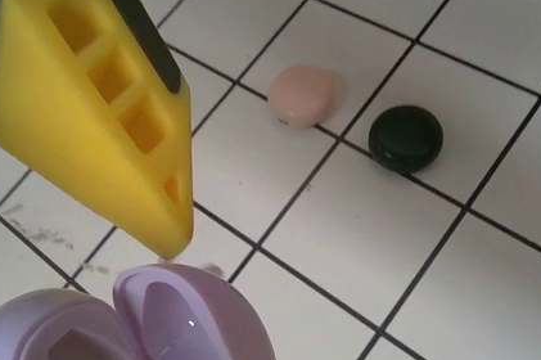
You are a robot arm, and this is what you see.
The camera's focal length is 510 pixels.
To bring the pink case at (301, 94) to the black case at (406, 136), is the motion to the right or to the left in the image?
right
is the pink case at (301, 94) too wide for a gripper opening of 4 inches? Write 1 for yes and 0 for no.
0
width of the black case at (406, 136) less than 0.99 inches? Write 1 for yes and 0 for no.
0
